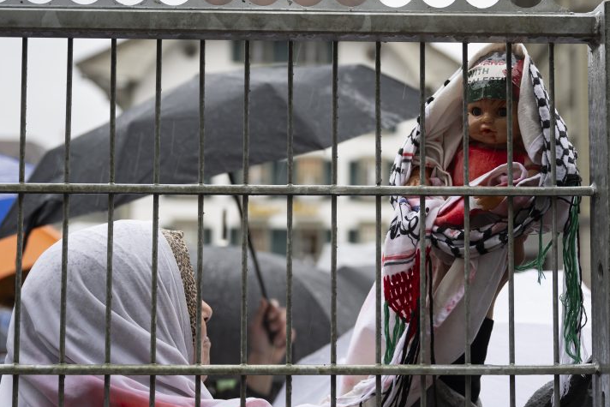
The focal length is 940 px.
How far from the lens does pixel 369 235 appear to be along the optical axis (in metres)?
42.2

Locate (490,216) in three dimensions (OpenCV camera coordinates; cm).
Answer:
(48, 3, 240)

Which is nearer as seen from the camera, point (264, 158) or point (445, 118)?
point (445, 118)

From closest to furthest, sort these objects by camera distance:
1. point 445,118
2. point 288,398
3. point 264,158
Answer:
point 288,398 → point 445,118 → point 264,158

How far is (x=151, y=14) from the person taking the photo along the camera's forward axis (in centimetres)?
227

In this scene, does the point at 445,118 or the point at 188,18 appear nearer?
the point at 188,18

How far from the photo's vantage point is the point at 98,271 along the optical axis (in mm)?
2618

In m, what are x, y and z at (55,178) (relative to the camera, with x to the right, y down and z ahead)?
(-1.39, -0.14, 5.30)

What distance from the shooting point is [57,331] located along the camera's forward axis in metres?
2.53

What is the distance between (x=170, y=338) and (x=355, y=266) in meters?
7.08

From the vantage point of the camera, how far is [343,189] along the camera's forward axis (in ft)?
7.31

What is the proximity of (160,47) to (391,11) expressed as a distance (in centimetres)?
56

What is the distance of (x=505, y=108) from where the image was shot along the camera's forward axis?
2.58 metres

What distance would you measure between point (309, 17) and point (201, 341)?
2.70 ft

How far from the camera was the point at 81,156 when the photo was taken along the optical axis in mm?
5396

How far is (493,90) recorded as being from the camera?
2.59m

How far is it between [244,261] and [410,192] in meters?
0.43

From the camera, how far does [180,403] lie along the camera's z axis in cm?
253

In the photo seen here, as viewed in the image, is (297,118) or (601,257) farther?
(297,118)

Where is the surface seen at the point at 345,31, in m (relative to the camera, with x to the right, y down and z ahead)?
(0.10, -0.41, 2.24)

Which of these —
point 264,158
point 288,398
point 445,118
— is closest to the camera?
point 288,398

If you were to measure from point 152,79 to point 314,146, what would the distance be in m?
28.7

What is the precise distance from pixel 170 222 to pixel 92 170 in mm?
33400
